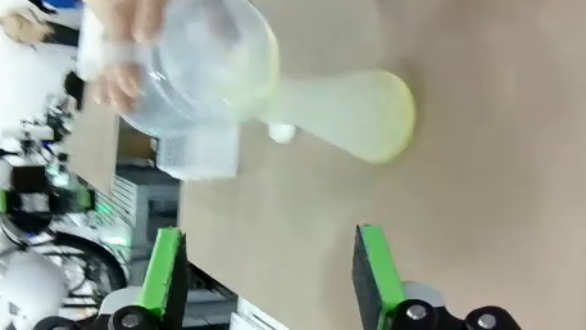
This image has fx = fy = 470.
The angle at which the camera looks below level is 35°.
